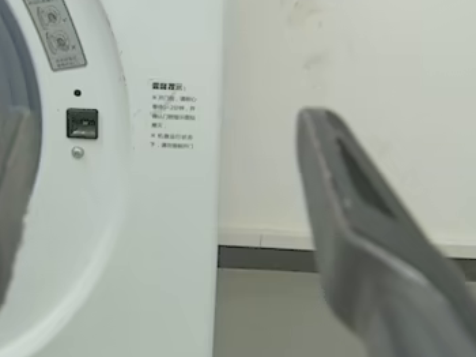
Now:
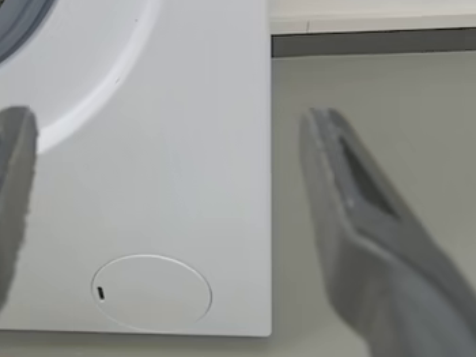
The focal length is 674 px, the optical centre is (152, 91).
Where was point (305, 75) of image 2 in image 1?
[252, 290]
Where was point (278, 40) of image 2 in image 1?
[227, 251]
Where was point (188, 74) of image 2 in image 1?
[131, 321]
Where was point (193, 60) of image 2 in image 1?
[138, 308]
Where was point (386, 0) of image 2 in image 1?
hidden
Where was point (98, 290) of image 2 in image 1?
out of view
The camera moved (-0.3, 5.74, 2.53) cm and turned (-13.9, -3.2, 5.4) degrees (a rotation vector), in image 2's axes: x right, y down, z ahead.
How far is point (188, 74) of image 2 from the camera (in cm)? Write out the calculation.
Same point in image 1: (131, 321)
Lens distortion: small
With the camera's turn undone = (131, 321) rotated by (13.9, 3.2, -5.4) degrees = (182, 149)
Disparity in y = 149 - 74 = 75 px
Pixels from centre = 149 - 91 = 58 px
Depth = (focal length · move down - pixels from centre · move ahead) / disparity = (674 · 5.74 - 58 · 2.53) / 75 = (3868.76 - 146.74) / 75 = 3722.02 / 75 = 49.6 cm
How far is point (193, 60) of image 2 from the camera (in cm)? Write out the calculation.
Same point in image 1: (138, 308)
Lens distortion: small
With the camera's turn undone = (138, 308) rotated by (13.9, 3.2, -5.4) degrees = (188, 136)
Disparity in y = 136 - 60 = 76 px
Pixels from centre = 136 - 91 = 45 px
Depth = (focal length · move down - pixels from centre · move ahead) / disparity = (674 · 5.74 - 45 · 2.53) / 76 = (3868.76 - 113.85) / 76 = 3754.91 / 76 = 49.4 cm
